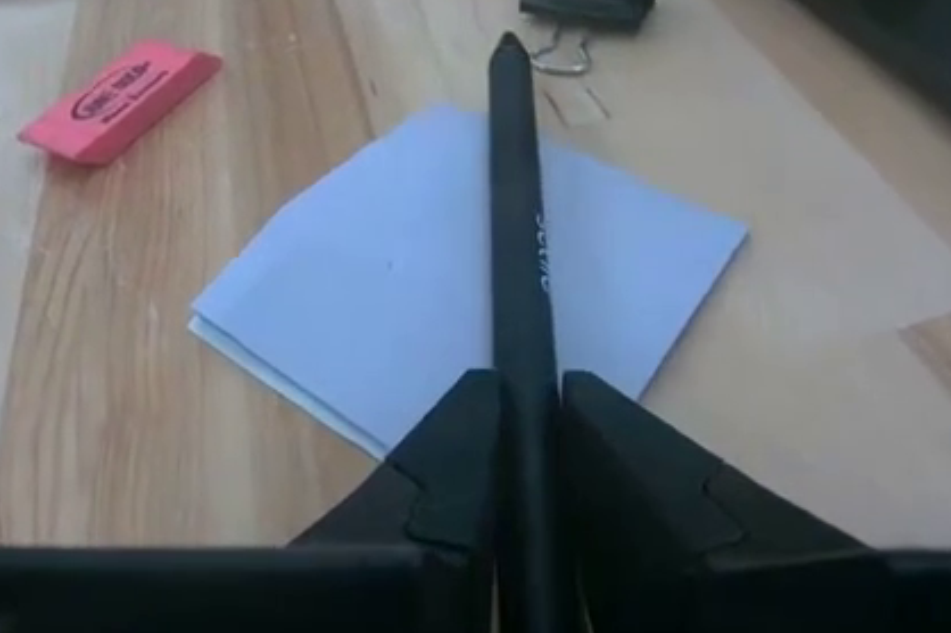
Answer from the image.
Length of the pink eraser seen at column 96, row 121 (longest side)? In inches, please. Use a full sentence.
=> The object referred to as the pink eraser seen at column 96, row 121 is roughly 1.7 in long.
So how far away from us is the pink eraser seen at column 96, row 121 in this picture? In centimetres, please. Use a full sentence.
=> The estimated depth of the pink eraser seen at column 96, row 121 from the camera is 17.4 cm.
